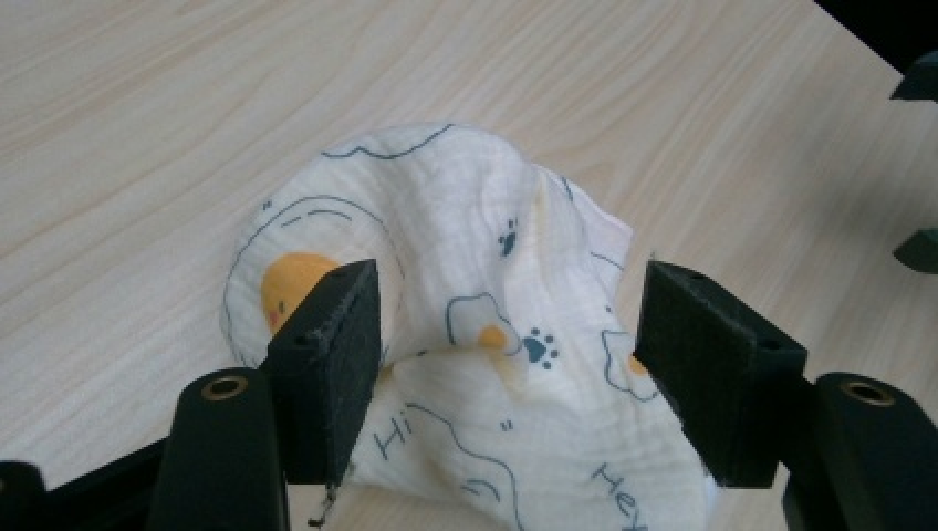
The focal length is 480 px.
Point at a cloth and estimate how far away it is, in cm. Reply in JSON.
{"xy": [487, 277], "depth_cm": 14.7}
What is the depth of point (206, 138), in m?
0.196
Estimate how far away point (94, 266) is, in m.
0.171
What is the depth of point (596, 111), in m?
0.244
